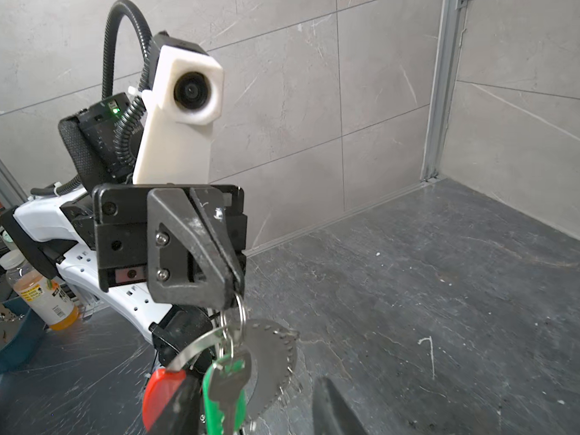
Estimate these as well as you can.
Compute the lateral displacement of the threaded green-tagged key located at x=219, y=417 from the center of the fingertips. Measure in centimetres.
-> 1.3 cm to the left
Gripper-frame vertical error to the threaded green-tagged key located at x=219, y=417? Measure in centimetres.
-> 2.4 cm down
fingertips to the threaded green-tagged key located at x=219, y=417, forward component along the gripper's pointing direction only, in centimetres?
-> 0.6 cm
